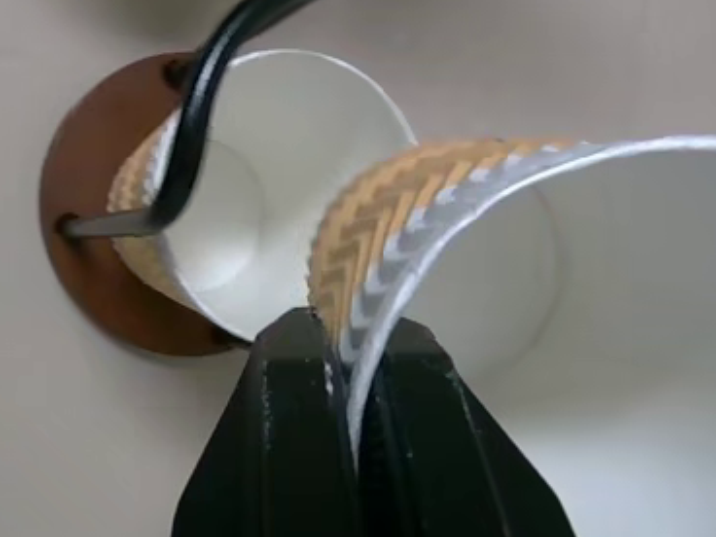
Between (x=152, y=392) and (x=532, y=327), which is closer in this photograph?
(x=532, y=327)

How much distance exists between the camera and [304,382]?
7.2 cm

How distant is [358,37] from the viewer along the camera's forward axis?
0.307 metres

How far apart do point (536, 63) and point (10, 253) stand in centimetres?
24.5

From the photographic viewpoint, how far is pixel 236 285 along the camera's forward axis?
11.18 inches

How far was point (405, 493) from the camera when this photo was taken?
0.065 metres

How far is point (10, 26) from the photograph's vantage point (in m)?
0.241

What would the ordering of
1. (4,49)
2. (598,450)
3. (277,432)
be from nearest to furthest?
(277,432) < (598,450) < (4,49)

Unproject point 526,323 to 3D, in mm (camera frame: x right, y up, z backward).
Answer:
(30, -10, -143)

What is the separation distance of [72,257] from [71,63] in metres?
0.067

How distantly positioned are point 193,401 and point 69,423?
0.046 m

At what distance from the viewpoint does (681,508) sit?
120mm

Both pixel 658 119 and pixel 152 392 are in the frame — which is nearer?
pixel 152 392

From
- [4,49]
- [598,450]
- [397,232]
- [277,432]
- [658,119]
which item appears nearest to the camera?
[277,432]

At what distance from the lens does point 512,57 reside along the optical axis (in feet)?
1.158

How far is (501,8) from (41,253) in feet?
0.737

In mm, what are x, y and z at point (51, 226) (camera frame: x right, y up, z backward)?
(-103, 14, -248)

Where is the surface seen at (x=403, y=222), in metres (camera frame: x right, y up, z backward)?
(0.005, 0.005, -0.088)

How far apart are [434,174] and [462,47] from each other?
0.843 feet

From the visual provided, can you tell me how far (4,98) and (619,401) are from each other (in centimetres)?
20.7

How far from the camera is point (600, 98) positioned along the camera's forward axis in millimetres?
385

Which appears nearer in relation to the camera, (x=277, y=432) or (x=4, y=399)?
(x=277, y=432)

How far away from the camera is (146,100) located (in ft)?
0.868
